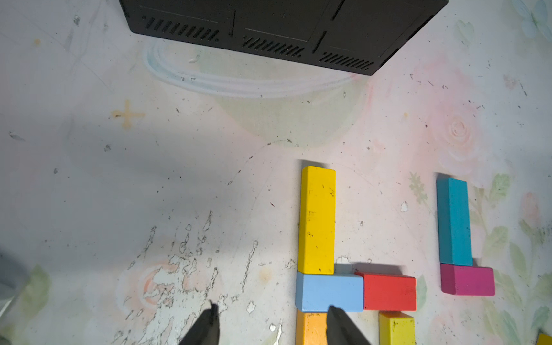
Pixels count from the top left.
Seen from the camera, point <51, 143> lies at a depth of 16.2cm.
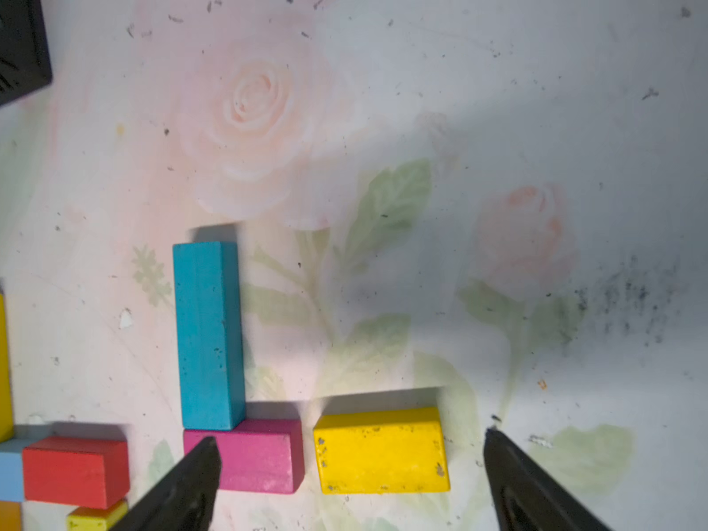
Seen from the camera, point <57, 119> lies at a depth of 18.4cm.
